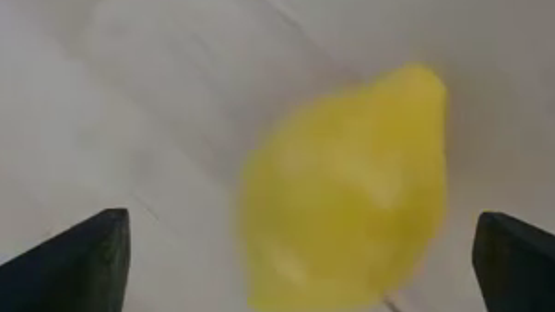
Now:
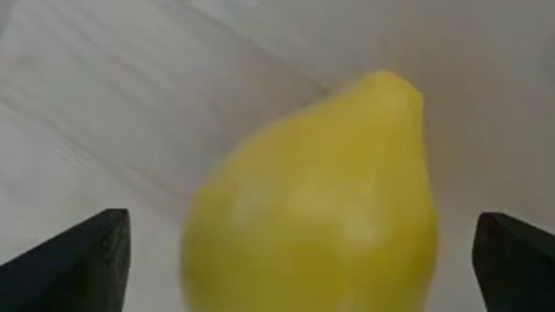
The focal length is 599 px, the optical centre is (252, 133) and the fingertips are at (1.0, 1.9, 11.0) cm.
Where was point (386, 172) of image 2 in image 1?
[409, 144]
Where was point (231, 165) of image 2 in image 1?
[280, 131]
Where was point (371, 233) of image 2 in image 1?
[392, 189]
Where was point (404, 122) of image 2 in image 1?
[430, 109]
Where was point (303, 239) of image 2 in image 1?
[335, 194]
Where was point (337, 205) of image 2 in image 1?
[367, 171]
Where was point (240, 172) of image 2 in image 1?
[287, 137]
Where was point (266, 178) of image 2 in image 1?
[309, 143]
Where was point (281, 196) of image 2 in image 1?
[320, 159]
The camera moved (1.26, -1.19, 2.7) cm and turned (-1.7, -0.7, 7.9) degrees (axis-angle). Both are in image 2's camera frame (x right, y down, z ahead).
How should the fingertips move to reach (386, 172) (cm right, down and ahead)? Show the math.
Same point in image 1: (409, 144)
Lens distortion: small
Without the rotation = (409, 144) rotated by (1.7, 0.7, -7.9) degrees = (416, 104)
Shift in y = 104 - 172 = -68 px
Pixels from centre = 104 - 133 = -29 px
Depth = (focal length · move down - pixels from centre · move ahead) / shift = (599 · (-1.19) - (-29) · 2.7) / (-68) = (-712.81 - (-78.3)) / (-68) = -634.51 / (-68) = 9.3 cm
Right of the camera = (x - centre x) · depth / focal length = (386 - 252) · 9.3 / 599 = 2.1 cm
Down from the camera = (y - centre y) · depth / focal length = (172 - 133) · 9.3 / 599 = 0.6 cm
Offset = (right, down, depth) - fingertips = (2.1, 0.6, 9.3) - (1.0, 1.9, 11.0) = (1.1, -1.3, -1.7) cm
Between the fingers? maybe
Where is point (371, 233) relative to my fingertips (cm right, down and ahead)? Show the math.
Same point in image 1: (392, 189)
Lens distortion: small
Without the rotation = (392, 189) rotated by (1.7, 0.7, -7.9) degrees = (405, 151)
Shift in y = 151 - 233 = -82 px
Pixels from centre = 151 - 133 = 18 px
Depth = (focal length · move down - pixels from centre · move ahead) / shift = (599 · (-1.19) - 18 · 2.7) / (-82) = (-712.81 - 48.6) / (-82) = -761.41 / (-82) = 9.3 cm
Right of the camera = (x - centre x) · depth / focal length = (371 - 252) · 9.3 / 599 = 1.8 cm
Down from the camera = (y - centre y) · depth / focal length = (233 - 133) · 9.3 / 599 = 1.6 cm
Offset = (right, down, depth) - fingertips = (1.8, 1.6, 9.3) - (1.0, 1.9, 11.0) = (0.8, -0.3, -1.7) cm
Between the fingers? yes
